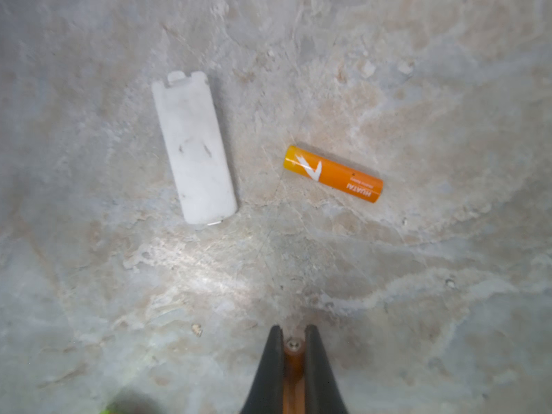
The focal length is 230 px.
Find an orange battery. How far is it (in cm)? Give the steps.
Pixel: (325, 171)
Edge pixels: (285, 155), (380, 192)
Size in the image = √((380 - 285)² + (192 - 155)²) = 102 px
True size ≈ 4.2 cm
Distance from the camera = focal length · true size / size in the image = 230 · 4.2 / 102 = 9.5 cm
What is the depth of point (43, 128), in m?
0.114
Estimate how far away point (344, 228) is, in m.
0.107
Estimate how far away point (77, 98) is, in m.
0.113
